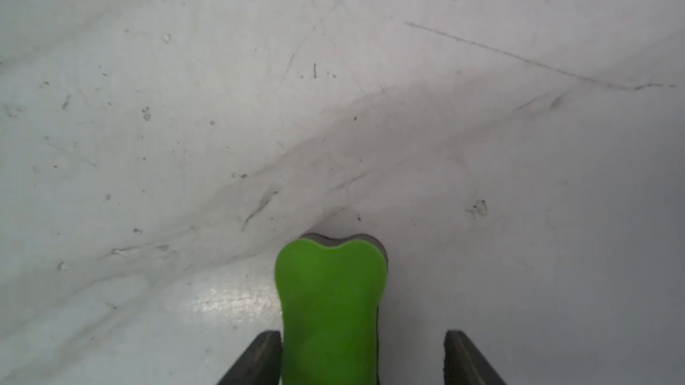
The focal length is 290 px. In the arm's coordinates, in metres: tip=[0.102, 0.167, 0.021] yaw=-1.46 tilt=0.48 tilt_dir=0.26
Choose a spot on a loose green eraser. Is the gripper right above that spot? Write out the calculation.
Loose green eraser: pixel (330, 327)
Where the gripper would land: (363, 347)
Offset right in the image ≈ -0.009 m
Offset up in the image ≈ 0.010 m
Image right, in the arm's axes = (cos(yaw), sin(yaw)) = (cos(-1.46), sin(-1.46)) = (0.111, -0.994)
Image up, in the arm's axes = (-sin(yaw), cos(yaw)) = (0.994, 0.111)
Move = offset right × image right + offset up × image up = -0.009 × (0.111, -0.994) + 0.010 × (0.994, 0.111) = (0.009, 0.010) m
Target = tip + move = (0.102, 0.167) + (0.009, 0.010) = (0.111, 0.177) m
Distance to move = √(0.009² + 0.010²) = 0.013 m
Lined up (within 0.02 m)? 0.013 < 0.02, so yes
